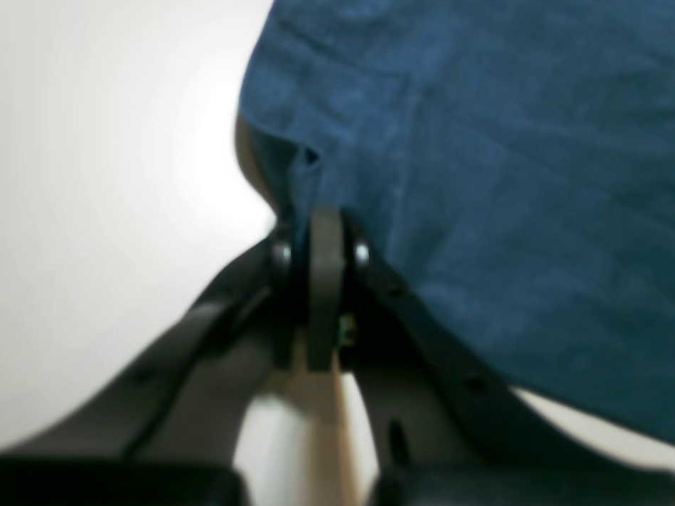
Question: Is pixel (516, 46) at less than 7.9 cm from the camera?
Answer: no

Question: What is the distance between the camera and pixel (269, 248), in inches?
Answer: 3.9 in

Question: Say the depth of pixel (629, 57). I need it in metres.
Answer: 0.187 m

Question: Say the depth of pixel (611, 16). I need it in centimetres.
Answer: 18.6 cm

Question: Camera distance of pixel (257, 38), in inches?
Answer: 5.6 in

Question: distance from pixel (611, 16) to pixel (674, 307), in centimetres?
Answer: 13.3 cm

